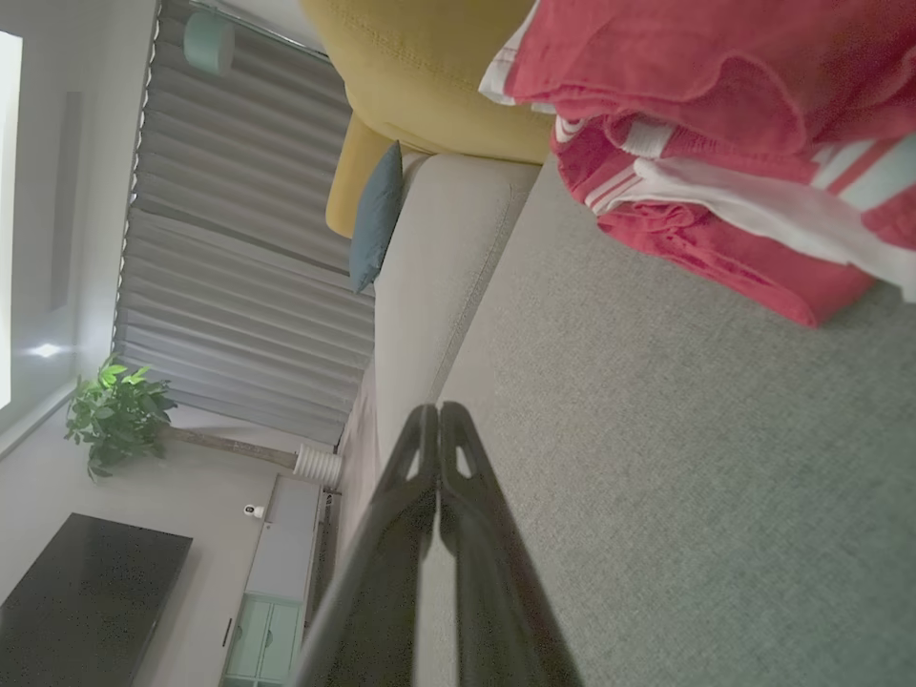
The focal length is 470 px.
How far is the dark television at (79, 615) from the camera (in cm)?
237.6
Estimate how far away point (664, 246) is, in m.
0.198
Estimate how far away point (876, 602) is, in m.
0.111
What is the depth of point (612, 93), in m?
0.129
